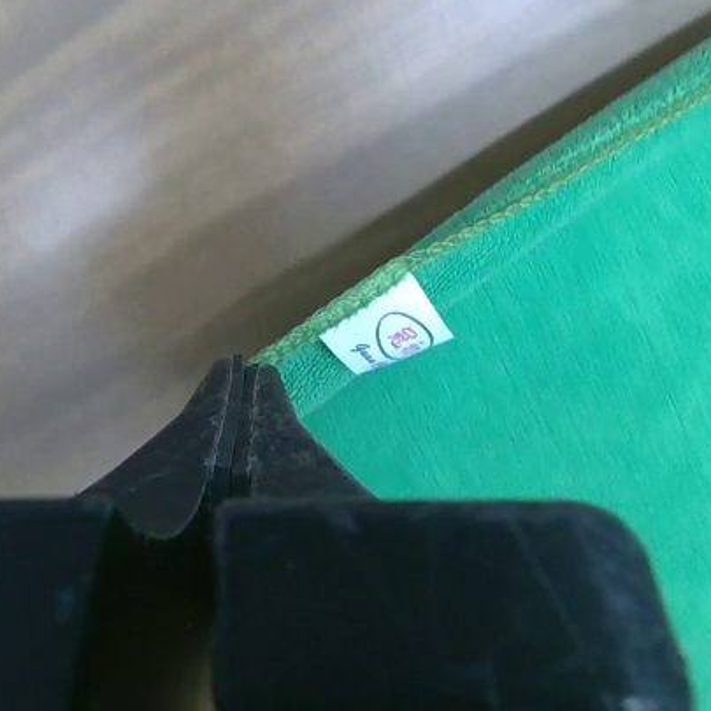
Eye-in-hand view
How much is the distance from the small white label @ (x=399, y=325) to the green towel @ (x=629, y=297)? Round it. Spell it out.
Four inches

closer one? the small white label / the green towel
The small white label

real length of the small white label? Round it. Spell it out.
One inch

